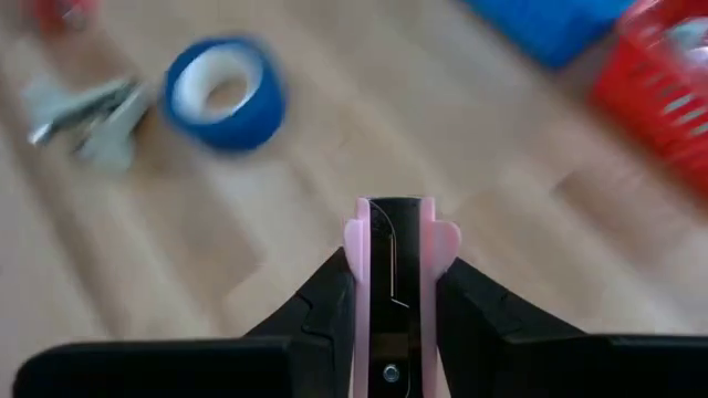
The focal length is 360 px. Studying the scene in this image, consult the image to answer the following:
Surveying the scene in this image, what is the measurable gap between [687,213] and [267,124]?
0.22 metres

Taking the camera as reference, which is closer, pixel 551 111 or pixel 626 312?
pixel 626 312

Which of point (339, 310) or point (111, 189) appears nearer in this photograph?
point (339, 310)

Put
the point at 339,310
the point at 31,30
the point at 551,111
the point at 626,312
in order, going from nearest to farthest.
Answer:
the point at 339,310, the point at 626,312, the point at 551,111, the point at 31,30

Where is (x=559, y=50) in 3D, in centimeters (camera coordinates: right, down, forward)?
(10.1, -7.7, 18.0)

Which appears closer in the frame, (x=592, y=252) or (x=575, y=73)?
(x=592, y=252)

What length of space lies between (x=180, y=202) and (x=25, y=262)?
9.0 centimetres

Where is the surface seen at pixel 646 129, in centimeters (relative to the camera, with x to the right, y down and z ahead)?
(14.0, -3.5, 17.3)

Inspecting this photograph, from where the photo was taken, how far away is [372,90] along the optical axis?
21.1 cm

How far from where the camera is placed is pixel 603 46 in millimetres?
208

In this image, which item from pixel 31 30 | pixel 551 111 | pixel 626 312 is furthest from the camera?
pixel 31 30

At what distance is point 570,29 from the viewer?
0.532 ft

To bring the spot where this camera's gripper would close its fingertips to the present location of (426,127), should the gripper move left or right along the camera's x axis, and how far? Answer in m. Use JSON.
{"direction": "right", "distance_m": 0.027}

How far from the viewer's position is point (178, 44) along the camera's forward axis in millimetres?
231

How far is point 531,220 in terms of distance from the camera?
0.18 m

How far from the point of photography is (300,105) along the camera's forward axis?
212 mm

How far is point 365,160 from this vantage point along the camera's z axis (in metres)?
0.20

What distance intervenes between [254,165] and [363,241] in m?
0.13

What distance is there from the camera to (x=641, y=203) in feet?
0.60

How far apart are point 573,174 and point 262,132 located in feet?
0.56

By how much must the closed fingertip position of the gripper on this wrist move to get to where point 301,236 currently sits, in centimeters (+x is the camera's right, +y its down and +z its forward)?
(-4.2, 0.0, 8.0)

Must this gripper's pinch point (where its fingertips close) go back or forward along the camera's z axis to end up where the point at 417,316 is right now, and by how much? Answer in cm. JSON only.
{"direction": "back", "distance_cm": 2.5}

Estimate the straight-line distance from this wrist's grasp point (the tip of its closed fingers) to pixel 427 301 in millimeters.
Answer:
25

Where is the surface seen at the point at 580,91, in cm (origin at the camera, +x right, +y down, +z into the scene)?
(12.5, -6.3, 20.2)

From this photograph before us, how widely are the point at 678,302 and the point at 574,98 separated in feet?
0.38

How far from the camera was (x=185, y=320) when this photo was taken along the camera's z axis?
0.18 m

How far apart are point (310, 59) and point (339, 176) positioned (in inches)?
3.15
